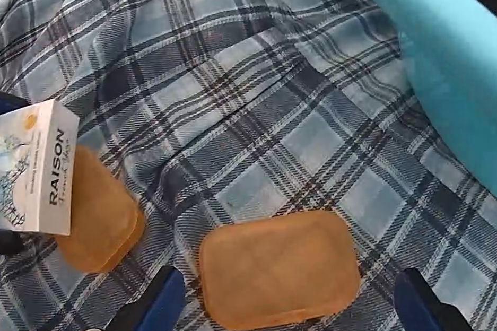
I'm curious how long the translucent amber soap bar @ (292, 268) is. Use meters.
My estimate is 0.06 meters.
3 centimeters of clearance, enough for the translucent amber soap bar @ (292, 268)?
no
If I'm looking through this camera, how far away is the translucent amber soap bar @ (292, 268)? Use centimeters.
It's about 12 centimeters away.
